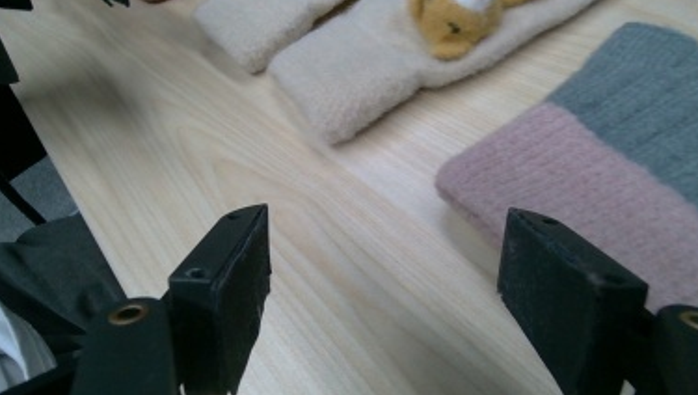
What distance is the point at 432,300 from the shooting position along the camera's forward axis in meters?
0.138

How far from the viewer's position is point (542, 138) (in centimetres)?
14.0

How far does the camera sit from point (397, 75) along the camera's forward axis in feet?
0.583

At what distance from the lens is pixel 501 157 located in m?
0.140

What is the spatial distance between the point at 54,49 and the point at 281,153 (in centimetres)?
27.0

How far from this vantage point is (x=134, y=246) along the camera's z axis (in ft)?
0.618

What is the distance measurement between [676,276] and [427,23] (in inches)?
5.37

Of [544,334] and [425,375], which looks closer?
[544,334]

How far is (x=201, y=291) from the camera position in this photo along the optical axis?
2.52 inches

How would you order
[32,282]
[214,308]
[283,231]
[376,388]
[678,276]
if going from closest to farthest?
[214,308]
[678,276]
[376,388]
[283,231]
[32,282]

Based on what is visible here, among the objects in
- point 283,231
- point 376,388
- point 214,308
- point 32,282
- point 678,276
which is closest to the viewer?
point 214,308

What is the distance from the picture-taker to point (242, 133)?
210mm

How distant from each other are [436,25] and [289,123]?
83mm

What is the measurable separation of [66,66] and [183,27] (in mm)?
103

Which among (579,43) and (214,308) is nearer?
(214,308)

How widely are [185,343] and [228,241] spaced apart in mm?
21

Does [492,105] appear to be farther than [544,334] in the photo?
Yes

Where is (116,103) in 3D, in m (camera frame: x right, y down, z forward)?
(-0.150, -0.061, 0.259)

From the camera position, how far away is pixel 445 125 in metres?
0.177

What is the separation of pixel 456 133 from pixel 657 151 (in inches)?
2.74

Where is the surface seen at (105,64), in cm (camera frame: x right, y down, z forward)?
(-17.7, -9.7, 29.2)

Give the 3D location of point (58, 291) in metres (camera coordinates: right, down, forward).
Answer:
(-0.245, 0.079, 0.335)

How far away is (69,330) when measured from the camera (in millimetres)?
321
